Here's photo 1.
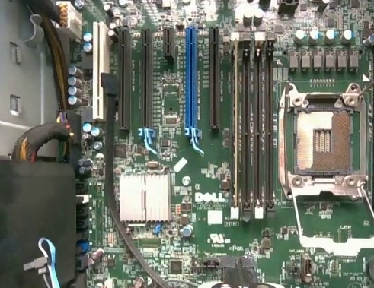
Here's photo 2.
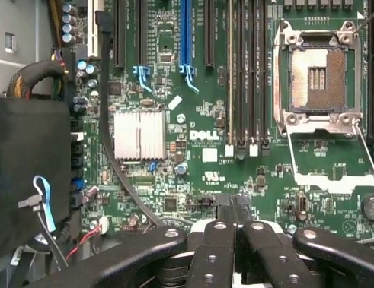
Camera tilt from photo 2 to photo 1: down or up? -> Up
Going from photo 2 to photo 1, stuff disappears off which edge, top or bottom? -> Bottom
